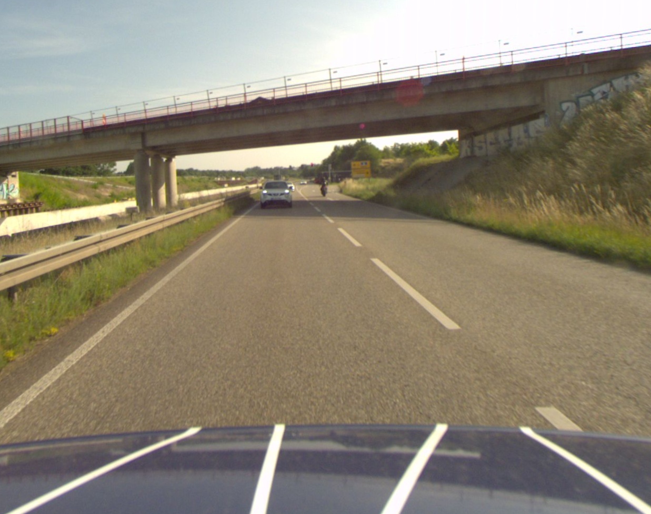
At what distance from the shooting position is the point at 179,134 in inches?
1478

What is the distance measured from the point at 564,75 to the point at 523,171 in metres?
7.50

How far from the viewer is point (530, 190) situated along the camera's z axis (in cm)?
1717

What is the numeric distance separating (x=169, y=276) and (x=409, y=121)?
26585 mm

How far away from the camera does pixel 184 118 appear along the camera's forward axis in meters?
35.6

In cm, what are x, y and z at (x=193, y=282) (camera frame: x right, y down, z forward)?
(-225, 41, 800)

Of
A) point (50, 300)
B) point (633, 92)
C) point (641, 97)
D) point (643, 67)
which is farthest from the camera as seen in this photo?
point (643, 67)

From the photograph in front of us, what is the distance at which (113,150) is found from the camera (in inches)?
1636

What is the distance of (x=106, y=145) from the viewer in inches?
1634

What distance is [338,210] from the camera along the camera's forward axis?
24.1 m

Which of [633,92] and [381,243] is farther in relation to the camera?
[633,92]

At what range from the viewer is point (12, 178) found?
209 feet

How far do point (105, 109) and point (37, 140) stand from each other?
32.1 feet

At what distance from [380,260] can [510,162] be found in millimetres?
16618

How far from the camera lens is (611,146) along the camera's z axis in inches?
699

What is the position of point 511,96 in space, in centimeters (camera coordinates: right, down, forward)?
(1028, -911, 2703)

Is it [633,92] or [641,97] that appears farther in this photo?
[633,92]

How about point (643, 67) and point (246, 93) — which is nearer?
point (643, 67)

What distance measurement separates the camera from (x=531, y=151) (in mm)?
22953

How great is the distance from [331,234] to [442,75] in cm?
1747

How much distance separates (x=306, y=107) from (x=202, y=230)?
19.1m

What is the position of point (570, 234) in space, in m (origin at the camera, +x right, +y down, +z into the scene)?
(5.20, -0.54, 10.96)

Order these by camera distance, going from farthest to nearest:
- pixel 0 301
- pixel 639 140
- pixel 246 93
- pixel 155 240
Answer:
pixel 246 93, pixel 639 140, pixel 155 240, pixel 0 301
